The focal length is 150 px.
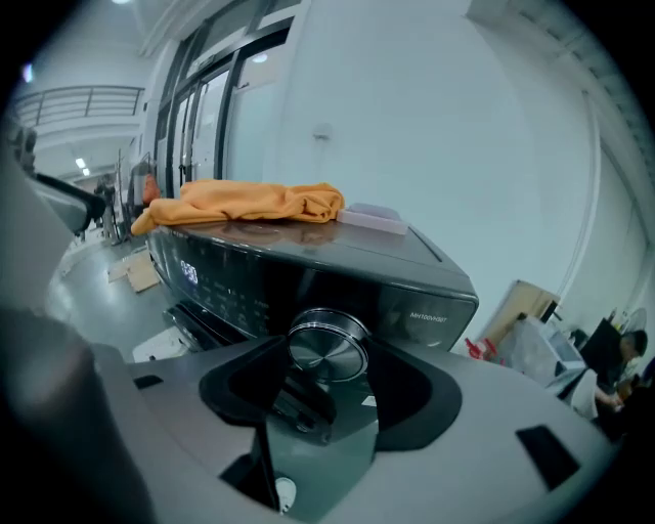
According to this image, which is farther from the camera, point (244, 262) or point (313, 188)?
point (313, 188)

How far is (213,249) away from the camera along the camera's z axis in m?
0.126

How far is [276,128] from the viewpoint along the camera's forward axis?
77.6 cm

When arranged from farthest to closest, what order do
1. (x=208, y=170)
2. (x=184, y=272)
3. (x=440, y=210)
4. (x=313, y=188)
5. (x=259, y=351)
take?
(x=208, y=170), (x=440, y=210), (x=313, y=188), (x=184, y=272), (x=259, y=351)

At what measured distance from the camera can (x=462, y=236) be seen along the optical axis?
0.661 meters

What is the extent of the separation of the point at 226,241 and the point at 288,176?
92.1 cm

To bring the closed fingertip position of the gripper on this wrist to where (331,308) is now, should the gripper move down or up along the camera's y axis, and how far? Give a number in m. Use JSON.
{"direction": "up", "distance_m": 0.019}

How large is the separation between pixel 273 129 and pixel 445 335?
1206mm

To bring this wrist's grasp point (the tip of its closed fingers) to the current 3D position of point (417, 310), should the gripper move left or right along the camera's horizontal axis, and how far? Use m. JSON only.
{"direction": "right", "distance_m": 0.068}

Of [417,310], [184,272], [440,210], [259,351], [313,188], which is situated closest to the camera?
[259,351]

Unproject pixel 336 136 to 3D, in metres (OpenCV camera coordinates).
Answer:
(0.055, -0.673, 0.704)

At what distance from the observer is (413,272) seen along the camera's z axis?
0.345ft

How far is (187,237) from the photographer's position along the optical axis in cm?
13.8

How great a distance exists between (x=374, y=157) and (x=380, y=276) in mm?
829

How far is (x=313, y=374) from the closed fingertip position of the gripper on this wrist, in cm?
4.0

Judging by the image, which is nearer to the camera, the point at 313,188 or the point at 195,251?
the point at 195,251

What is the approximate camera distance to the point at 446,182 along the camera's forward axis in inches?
23.80

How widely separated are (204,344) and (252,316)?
0.133 metres

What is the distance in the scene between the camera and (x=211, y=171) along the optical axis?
1449 millimetres

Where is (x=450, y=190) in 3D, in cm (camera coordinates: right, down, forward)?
(62.4, -35.1, 61.1)

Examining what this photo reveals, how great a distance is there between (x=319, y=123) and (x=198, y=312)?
39.60 inches

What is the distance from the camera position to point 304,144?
774 millimetres

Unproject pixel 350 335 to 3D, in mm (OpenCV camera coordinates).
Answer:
(18, 54, 106)

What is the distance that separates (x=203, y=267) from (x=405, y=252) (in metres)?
0.208

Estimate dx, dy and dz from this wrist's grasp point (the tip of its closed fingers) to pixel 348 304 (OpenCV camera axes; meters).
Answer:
(0.022, -0.023, -0.003)

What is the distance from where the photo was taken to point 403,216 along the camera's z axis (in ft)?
2.436

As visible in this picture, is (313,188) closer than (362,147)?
Yes
